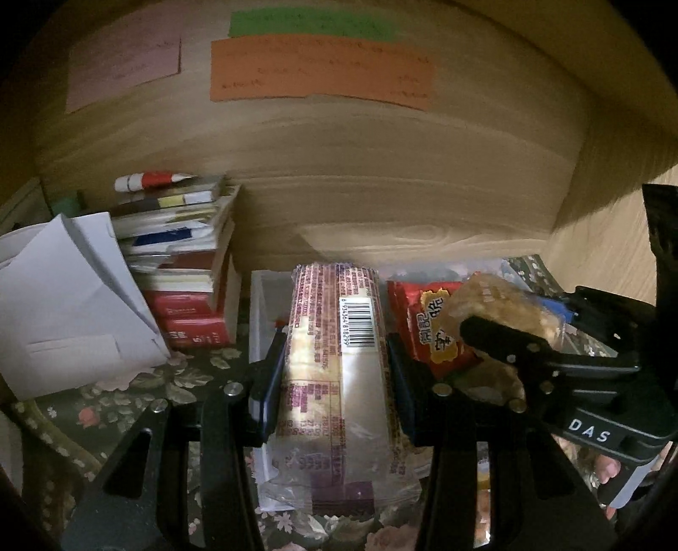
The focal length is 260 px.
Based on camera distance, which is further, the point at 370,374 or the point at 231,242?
the point at 231,242

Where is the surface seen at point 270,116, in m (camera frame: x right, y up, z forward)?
(-0.060, 0.138, 0.192)

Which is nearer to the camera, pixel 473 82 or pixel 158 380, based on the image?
pixel 158 380

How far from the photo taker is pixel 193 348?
0.197 m

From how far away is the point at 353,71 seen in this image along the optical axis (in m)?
0.178

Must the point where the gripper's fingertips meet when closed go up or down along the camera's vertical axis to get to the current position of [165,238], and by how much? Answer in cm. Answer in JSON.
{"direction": "up", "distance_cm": 5.8}

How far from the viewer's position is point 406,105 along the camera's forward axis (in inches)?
8.08

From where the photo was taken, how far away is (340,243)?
29.6cm

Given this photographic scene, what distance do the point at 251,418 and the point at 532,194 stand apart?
42.4 cm

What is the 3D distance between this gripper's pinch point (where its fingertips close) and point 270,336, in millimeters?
46

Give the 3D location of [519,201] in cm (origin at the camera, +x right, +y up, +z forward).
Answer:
(26.3, 10.6, 30.3)

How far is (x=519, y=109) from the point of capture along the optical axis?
21.1cm

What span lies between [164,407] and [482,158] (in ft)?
1.139

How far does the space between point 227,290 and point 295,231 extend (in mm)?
97

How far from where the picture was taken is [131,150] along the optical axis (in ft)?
0.555

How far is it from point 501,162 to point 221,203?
31.5 centimetres

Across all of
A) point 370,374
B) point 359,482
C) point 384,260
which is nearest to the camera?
point 359,482

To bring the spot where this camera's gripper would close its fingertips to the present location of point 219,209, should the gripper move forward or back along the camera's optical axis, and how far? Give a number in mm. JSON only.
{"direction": "forward", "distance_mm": 37}

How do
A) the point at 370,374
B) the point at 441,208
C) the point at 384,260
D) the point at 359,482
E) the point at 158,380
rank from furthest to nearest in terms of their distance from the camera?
1. the point at 384,260
2. the point at 441,208
3. the point at 158,380
4. the point at 370,374
5. the point at 359,482

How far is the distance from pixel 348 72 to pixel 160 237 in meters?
0.199

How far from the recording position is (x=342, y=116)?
20.5cm

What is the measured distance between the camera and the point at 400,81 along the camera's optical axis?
0.617 feet

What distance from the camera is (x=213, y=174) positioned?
0.213 m

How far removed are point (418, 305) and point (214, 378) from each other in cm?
17.4

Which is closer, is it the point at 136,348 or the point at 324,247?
the point at 136,348

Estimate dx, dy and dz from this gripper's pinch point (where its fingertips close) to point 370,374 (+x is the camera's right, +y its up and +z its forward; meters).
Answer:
(0.012, -0.002, -0.039)

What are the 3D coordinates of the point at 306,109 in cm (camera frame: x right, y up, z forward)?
(-2.9, 14.5, 19.5)
